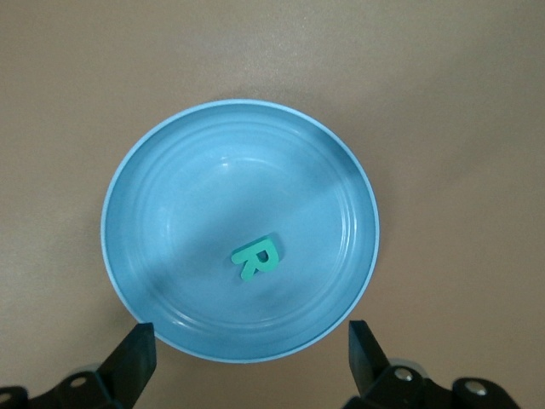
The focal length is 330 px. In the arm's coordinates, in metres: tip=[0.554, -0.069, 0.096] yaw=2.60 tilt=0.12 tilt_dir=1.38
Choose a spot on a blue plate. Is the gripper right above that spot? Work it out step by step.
Blue plate: at (239, 234)
Going straight down, the gripper lands at: (253, 257)
Error right in the image ≈ -0.011 m
Error up in the image ≈ 0.016 m
Image right, in the arm's axes = (cos(yaw), sin(yaw)) = (cos(2.60), sin(2.60)) = (-0.857, 0.516)
Image up, in the arm's axes = (-sin(yaw), cos(yaw)) = (-0.516, -0.857)
Move = error right · image right + error up · image up = -0.011 · (-0.857, 0.516) + 0.016 · (-0.516, -0.857) = (0.001, -0.019) m
Goal = tip + move = (0.554, -0.069) + (0.001, -0.019) = (0.555, -0.088) m
Length of the move = √(0.001² + (-0.019)²) = 0.019 m
Lined up (within 0.02 m)? 0.019 < 0.02, so yes
